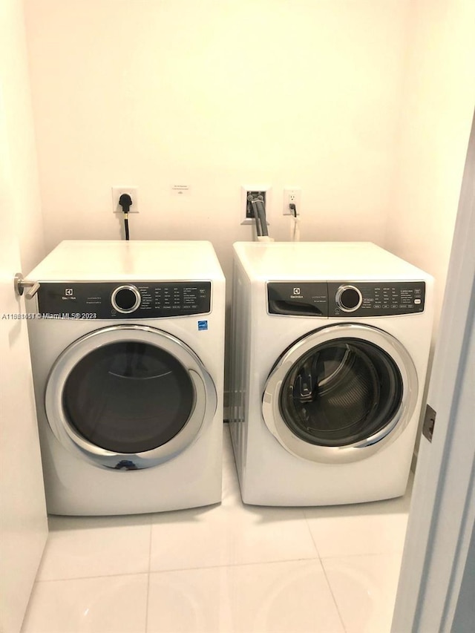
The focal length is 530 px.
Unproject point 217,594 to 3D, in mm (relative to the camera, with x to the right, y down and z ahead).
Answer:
(-56, 766, 1455)

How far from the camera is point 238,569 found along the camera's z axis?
1535 millimetres

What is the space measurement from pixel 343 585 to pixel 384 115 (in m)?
1.62

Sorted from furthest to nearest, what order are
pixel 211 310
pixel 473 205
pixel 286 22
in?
pixel 286 22, pixel 211 310, pixel 473 205

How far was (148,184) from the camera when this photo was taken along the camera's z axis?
196cm

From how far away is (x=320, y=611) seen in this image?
4.65 ft

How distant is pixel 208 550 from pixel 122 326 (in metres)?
0.73

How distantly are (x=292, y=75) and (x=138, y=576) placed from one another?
1.73 metres

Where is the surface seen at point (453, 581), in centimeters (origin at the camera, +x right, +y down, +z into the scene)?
(29, 36, 72)

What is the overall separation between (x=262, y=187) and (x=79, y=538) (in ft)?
4.48

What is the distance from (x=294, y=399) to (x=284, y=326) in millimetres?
272

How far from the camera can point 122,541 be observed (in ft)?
5.35

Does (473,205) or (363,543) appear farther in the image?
(363,543)

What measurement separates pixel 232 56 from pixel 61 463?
148 centimetres

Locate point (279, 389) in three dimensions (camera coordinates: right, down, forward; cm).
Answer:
(12, 22, 157)

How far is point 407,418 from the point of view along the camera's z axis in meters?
1.68

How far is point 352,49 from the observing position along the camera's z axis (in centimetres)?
190

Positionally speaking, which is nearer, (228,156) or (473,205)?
(473,205)

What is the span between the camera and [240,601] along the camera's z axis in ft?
4.71

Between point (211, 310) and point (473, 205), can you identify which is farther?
point (211, 310)

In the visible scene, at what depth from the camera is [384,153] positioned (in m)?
2.04

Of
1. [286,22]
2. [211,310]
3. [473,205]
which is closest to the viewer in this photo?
[473,205]

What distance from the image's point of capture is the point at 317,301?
1.52m
